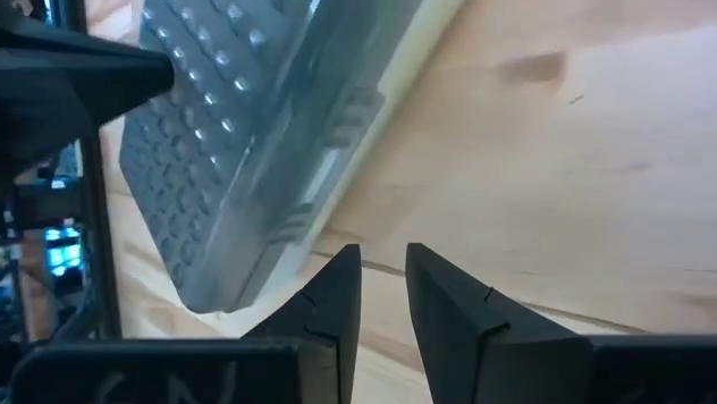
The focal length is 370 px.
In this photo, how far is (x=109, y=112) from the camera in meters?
0.157

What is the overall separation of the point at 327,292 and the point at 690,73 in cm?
11.2

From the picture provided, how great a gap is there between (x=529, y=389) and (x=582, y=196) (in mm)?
91

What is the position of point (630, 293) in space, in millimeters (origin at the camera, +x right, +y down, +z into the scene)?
(84, 28, 113)

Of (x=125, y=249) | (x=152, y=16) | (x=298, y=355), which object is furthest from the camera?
(x=125, y=249)

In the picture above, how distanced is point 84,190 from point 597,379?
1.817 feet

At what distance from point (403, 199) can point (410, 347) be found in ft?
0.229

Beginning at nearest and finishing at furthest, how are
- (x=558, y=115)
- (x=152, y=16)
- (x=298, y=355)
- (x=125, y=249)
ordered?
(x=298, y=355)
(x=558, y=115)
(x=152, y=16)
(x=125, y=249)

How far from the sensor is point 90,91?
14.8cm

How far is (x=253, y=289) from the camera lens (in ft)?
0.599

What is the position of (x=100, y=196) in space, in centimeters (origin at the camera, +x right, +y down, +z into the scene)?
(-32.6, -0.6, 46.2)

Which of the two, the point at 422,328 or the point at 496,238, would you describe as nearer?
the point at 422,328

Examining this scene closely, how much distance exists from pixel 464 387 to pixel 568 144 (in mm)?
89

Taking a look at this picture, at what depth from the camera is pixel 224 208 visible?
0.148 metres

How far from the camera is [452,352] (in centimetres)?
7.3

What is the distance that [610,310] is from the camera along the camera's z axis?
0.117m

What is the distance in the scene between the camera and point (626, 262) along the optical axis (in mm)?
113

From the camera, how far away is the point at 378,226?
0.580ft

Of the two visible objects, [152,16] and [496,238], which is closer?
[496,238]

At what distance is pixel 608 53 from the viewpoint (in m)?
0.110

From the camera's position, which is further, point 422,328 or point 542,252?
point 542,252

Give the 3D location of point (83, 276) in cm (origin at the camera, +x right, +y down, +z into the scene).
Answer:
(-36.1, 9.7, 47.8)

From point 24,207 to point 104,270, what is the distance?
113 millimetres
